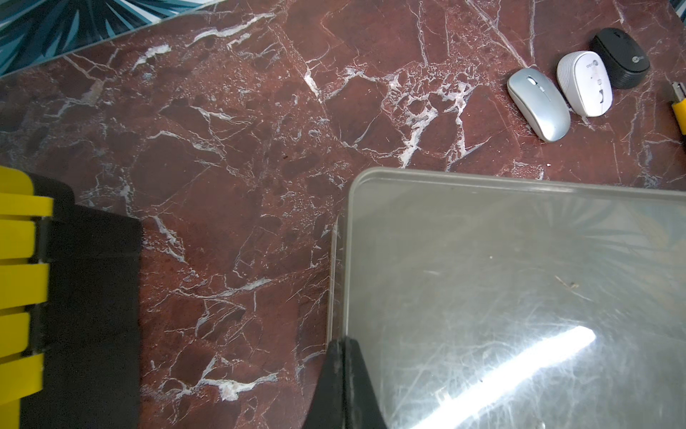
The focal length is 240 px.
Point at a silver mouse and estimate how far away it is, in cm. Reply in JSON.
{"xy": [537, 97], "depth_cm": 34.4}
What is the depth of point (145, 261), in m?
0.292
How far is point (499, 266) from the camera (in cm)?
12.9
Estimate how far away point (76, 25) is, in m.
0.318
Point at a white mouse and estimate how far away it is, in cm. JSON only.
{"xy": [582, 73], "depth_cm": 35.0}
